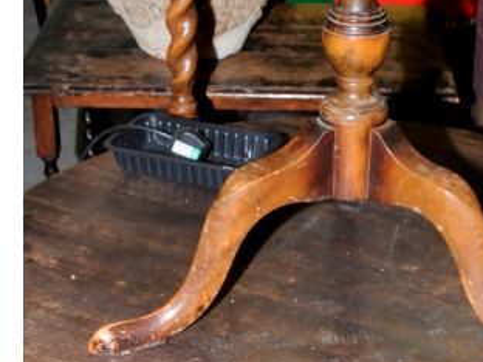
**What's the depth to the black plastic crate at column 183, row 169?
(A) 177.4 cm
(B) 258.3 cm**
(A)

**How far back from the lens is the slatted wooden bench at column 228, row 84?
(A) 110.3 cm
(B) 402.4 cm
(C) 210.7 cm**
(C)

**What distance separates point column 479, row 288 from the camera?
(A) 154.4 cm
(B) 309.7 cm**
(A)

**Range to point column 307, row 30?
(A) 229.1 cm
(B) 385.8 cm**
(A)

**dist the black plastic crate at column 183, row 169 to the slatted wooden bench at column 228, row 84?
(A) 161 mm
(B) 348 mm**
(B)

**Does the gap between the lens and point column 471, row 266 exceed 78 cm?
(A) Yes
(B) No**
(A)

